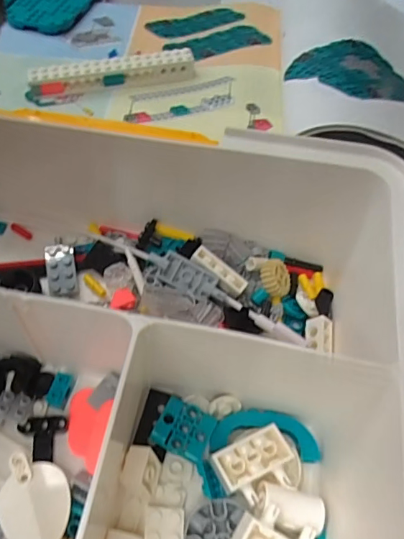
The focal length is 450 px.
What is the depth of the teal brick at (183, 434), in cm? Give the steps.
Endpoints: (152, 427), (209, 452)
Actual size ≈ 2.8 cm
Size in pixels = √((209 − 152)² + (452 − 427)²) = 62 px
Depth = focal length × actual size / size in pixels = 450 × 2.8 / 62 = 20.3 cm
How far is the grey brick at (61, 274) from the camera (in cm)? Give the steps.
Endpoints: (58, 243), (64, 297)
Actual size ≈ 3.1 cm
Size in pixels = √((64 − 58)² + (297 − 243)²) = 54 px
Depth = focal length × actual size / size in pixels = 450 × 3.1 / 54 = 25.8 cm
